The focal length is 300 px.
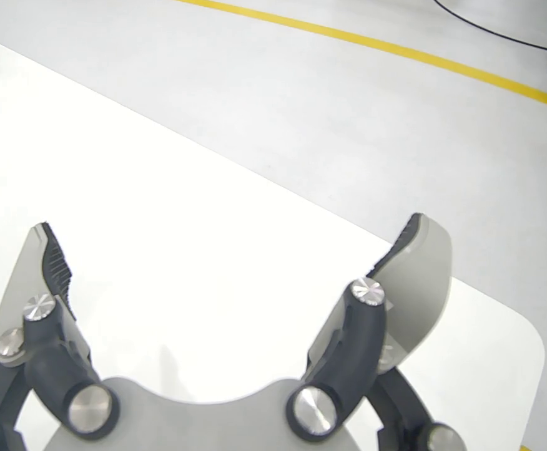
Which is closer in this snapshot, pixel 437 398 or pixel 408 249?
pixel 408 249

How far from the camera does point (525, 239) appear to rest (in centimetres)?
106.9

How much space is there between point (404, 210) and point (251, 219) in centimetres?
90.3

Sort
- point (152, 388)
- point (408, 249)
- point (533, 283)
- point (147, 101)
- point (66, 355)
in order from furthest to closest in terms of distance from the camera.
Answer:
1. point (147, 101)
2. point (533, 283)
3. point (152, 388)
4. point (408, 249)
5. point (66, 355)

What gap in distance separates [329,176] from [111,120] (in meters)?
0.875

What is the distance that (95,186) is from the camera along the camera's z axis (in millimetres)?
326

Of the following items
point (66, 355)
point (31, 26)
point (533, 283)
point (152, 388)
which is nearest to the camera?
point (66, 355)

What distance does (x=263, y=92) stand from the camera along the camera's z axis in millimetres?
1322

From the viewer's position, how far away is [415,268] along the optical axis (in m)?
0.091

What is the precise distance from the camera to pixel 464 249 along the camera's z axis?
1034mm

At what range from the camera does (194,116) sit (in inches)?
47.73

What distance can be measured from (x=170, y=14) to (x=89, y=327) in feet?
6.473

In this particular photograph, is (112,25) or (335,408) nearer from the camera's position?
(335,408)

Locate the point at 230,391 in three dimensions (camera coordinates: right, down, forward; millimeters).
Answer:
(-35, 135, 246)

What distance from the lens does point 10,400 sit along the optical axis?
0.212 ft

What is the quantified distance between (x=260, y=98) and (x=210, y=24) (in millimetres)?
717

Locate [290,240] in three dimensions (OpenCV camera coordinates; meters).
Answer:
(0.016, 0.014, 0.311)

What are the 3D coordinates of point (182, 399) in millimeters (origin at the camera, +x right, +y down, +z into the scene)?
(-74, 142, 240)

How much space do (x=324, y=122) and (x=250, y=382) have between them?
1.183 meters

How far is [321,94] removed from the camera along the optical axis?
135.0 cm

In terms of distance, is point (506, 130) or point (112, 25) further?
point (112, 25)

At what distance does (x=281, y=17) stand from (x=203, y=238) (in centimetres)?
179.4

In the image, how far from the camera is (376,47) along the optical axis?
5.104ft
